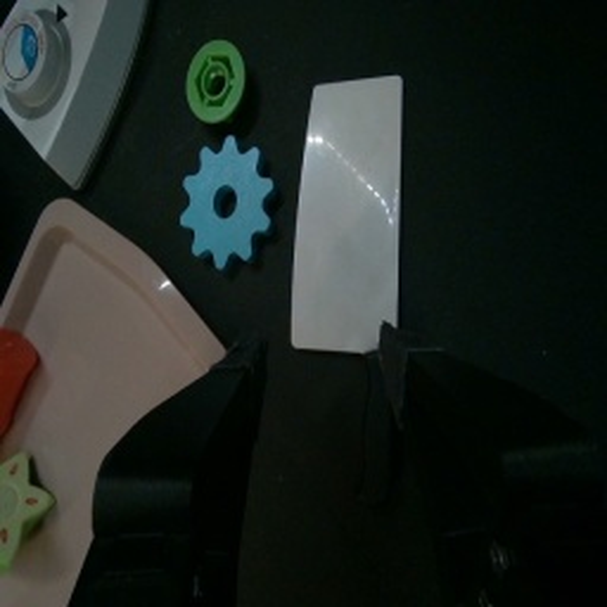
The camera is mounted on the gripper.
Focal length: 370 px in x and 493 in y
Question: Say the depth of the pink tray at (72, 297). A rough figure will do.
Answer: Roughly 233 millimetres.

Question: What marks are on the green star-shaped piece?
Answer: small red marks

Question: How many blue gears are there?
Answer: There is one blue gear.

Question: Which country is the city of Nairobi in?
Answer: Kenya

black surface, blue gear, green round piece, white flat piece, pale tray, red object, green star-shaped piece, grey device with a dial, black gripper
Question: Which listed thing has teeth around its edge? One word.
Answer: gear

